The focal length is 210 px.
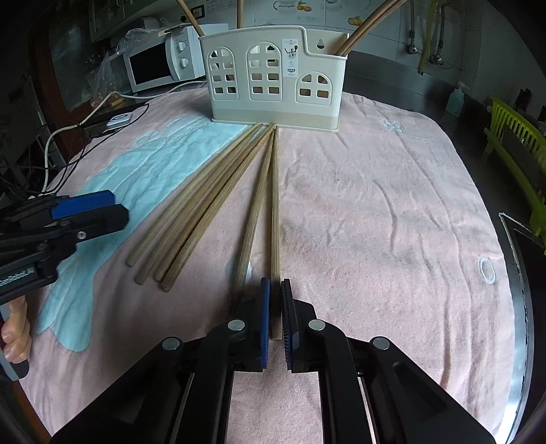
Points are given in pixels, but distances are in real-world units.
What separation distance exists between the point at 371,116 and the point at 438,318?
0.335 meters

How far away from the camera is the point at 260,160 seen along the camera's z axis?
212mm

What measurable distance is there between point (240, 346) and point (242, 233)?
0.095 m

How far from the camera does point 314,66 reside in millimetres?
187

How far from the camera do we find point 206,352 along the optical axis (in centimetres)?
6.2

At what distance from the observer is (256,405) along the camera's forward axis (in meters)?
0.085

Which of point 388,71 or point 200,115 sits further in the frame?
point 388,71

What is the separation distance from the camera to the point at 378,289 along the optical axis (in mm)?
124

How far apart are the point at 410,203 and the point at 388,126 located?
0.194m

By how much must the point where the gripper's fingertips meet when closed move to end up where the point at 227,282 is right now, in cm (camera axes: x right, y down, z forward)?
(-3.1, -0.4, 0.4)

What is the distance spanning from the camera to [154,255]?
0.476ft

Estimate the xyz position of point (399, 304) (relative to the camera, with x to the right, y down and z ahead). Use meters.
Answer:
(0.085, 0.048, 0.116)

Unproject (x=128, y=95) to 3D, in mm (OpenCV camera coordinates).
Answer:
(-743, -705, 715)

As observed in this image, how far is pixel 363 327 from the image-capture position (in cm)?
11.0

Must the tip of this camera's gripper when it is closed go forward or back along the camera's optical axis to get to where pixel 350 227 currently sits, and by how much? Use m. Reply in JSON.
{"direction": "forward", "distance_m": 0.026}

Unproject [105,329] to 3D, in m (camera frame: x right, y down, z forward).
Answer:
(-0.125, 0.073, 0.107)

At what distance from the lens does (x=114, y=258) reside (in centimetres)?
14.5

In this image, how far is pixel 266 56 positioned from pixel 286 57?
2.5cm

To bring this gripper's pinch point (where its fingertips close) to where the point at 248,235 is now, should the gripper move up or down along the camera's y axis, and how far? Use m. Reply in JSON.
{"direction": "up", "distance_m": 0.035}

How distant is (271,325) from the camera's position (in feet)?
0.369

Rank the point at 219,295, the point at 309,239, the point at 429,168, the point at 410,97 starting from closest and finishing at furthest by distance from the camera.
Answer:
the point at 219,295
the point at 309,239
the point at 429,168
the point at 410,97

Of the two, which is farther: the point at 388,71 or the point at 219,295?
the point at 388,71

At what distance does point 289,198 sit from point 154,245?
0.120m

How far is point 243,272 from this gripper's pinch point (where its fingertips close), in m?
0.023

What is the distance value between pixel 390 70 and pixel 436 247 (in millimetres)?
948

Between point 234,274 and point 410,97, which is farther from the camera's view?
point 410,97

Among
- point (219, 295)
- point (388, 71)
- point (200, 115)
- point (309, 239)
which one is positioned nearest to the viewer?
point (219, 295)
